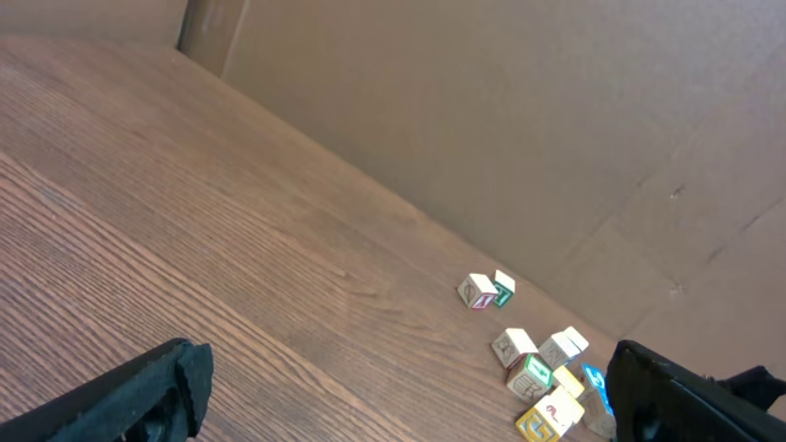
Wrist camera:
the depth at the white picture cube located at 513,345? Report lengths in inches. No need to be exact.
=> 16in
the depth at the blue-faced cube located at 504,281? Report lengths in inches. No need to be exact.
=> 20in
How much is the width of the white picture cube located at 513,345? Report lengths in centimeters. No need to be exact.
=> 4cm
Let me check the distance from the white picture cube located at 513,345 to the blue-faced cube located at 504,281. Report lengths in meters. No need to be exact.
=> 0.11m
